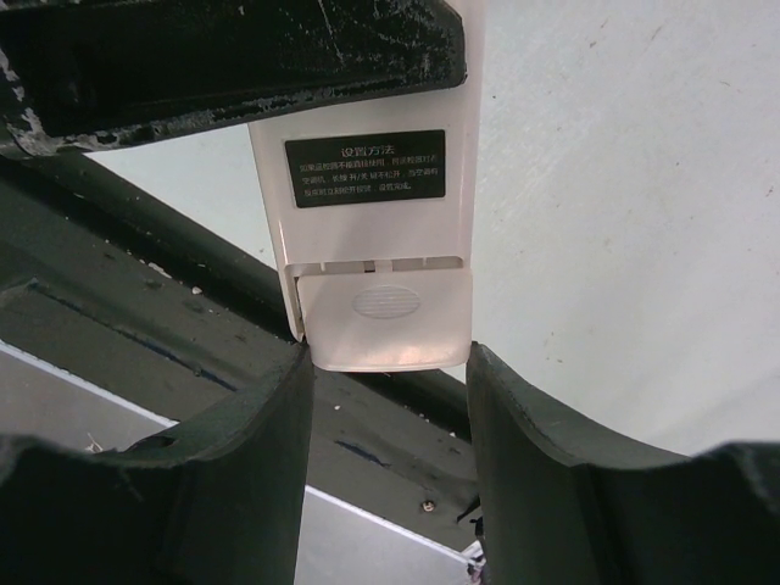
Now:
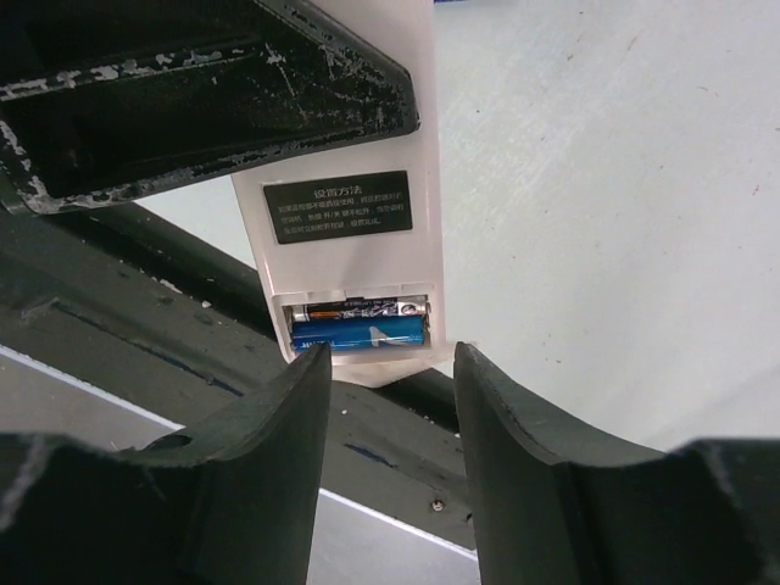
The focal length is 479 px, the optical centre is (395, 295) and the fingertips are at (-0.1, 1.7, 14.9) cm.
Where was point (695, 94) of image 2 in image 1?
[717, 89]
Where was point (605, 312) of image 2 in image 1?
[610, 312]
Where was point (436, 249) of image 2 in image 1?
[468, 220]
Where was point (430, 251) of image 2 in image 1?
[462, 222]
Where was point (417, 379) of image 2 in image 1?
[414, 376]
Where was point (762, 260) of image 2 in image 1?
[770, 264]
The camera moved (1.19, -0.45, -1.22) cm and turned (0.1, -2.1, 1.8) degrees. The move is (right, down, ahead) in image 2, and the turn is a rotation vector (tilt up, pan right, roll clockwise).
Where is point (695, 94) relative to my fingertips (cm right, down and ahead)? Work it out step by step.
In image 1: (717, 89)
Lens distortion: small
Corrected for the turn = (717, 89) rotated by (-0.1, 2.1, -1.8) degrees = (736, 74)
Parallax in x = 736 − 695 = 41 px
Pixels from centre = 736 − 395 = 341 px
Depth = (focal length × move right − pixels from centre × move ahead) ÷ parallax = (479 × 1.19 − 341 × (-1.22)) ÷ 41 = (570.01 − (-416.02)) ÷ 41 = 986.03 ÷ 41 = 24.0 cm
Right of the camera ≈ 15.3 cm
Down from the camera ≈ -10.3 cm
Offset = (right, down, depth) − fingertips = (15.3, -10.3, 24.0) − (-0.1, 1.7, 14.9) = (15.4, -12.0, 9.1) cm
Between the fingers? no
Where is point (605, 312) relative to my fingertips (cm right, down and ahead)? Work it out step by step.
In image 1: (610, 312)
Lens distortion: small
Corrected for the turn = (610, 312) rotated by (-0.1, 2.1, -1.8) degrees = (632, 306)
Parallax in x = 632 − 605 = 27 px
Pixels from centre = 632 − 395 = 237 px
Depth = (focal length × move right − pixels from centre × move ahead) ÷ parallax = (479 × 1.19 − 237 × (-1.22)) ÷ 27 = (570.01 − (-289.14)) ÷ 27 = 859.15 ÷ 27 = 31.8 cm
Right of the camera = (x − centre x) × depth ÷ focal length = (605 − 395) × 31.8 ÷ 479 = 13.9 cm
Down from the camera = (y − centre y) × depth ÷ focal length = (312 − 295) × 31.8 ÷ 479 = 1.1 cm
Offset = (right, down, depth) − fingertips = (13.9, 1.1, 31.8) − (-0.1, 1.7, 14.9) = (14.0, -0.6, 16.9) cm
Between the fingers? no
